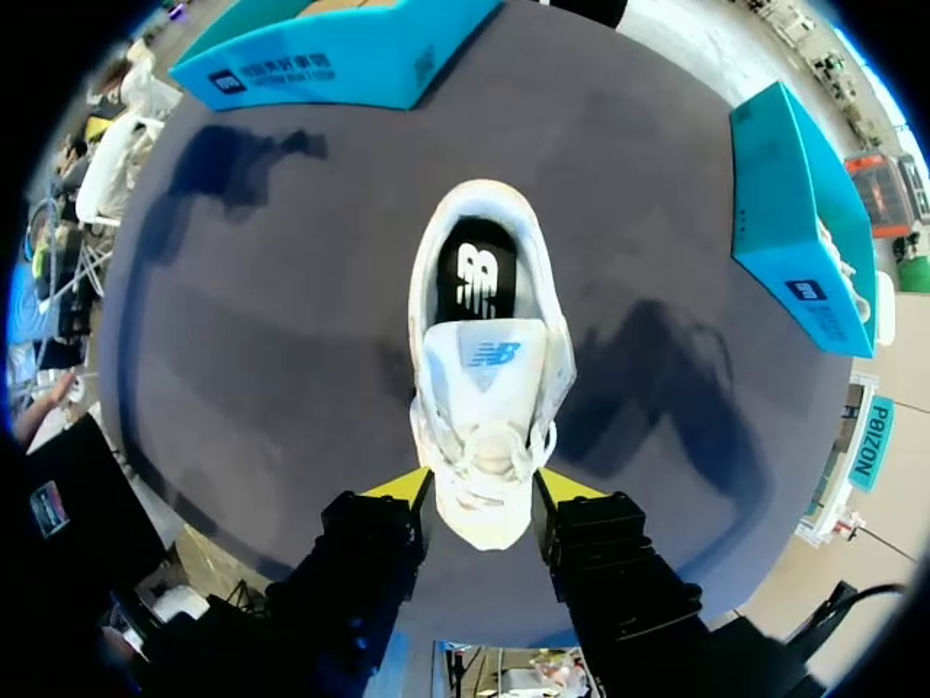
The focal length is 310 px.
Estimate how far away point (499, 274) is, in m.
0.22
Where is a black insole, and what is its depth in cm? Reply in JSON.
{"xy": [475, 284], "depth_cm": 21.9}
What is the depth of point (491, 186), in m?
0.14
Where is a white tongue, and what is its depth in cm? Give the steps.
Location: (483, 362)
Edge pixels: (485, 320), (485, 458)
Span in the image = 458 − 320 = 138 px
Real span ≈ 8.2 cm
Distance from the camera = focal length × real span ÷ span in the image = 310 × 8.2 ÷ 138 = 18.4 cm
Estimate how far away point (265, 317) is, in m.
0.25
